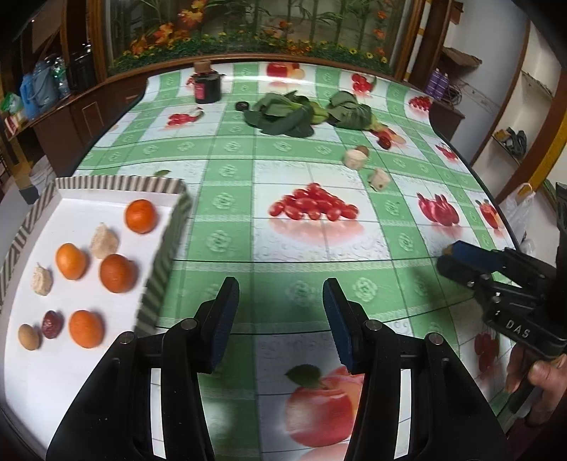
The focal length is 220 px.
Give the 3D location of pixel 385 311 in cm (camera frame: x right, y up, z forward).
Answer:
(9.1, -6.9, 16.5)

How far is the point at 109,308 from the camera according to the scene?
0.13m

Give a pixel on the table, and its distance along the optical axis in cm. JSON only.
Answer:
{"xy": [319, 255], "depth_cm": 19.3}

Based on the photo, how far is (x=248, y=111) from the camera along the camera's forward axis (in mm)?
312

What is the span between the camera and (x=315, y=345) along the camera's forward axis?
0.14 meters

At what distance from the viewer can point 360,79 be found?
16.55 inches

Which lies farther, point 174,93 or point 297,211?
point 174,93

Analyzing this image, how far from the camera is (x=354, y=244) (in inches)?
8.03

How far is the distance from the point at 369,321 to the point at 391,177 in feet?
0.87

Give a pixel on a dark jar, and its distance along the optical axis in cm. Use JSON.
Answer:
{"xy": [207, 85], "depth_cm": 33.6}

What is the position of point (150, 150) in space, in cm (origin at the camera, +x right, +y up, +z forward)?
(-19.2, 12.0, 26.3)

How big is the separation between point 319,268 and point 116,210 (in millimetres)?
222

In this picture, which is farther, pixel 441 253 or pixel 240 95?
pixel 240 95

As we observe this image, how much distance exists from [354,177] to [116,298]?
0.29 metres

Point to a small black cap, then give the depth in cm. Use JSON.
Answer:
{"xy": [242, 105], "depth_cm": 33.9}

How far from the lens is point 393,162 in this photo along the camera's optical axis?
0.31 m

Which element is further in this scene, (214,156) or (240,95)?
(240,95)

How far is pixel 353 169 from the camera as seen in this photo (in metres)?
0.27

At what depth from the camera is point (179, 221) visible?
6.93 inches

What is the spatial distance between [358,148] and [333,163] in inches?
1.80
